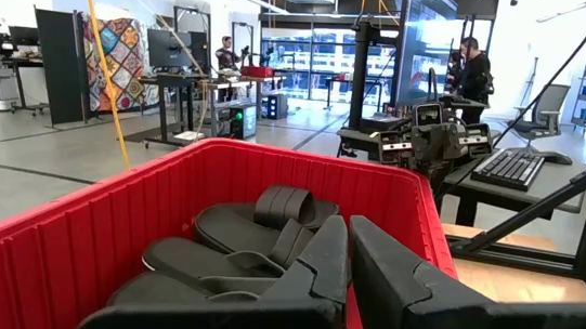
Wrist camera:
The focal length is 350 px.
point (x=89, y=117) observed depth - 582.6 centimeters
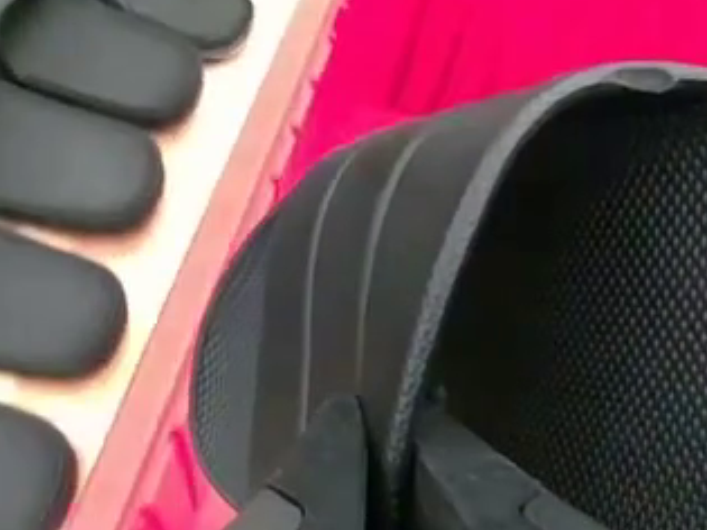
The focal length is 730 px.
point (x=254, y=5) observed depth - 66.6 centimeters
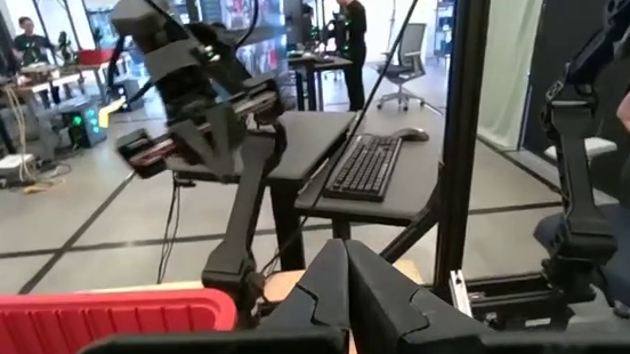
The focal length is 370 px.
point (x=213, y=226) observed depth - 265.1 centimeters
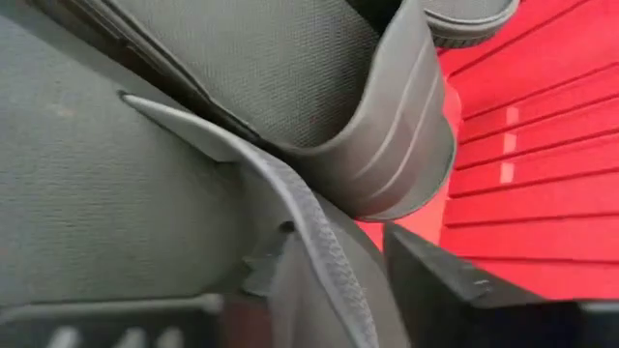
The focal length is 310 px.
point (x=72, y=78) observed depth - 8.8 centimeters
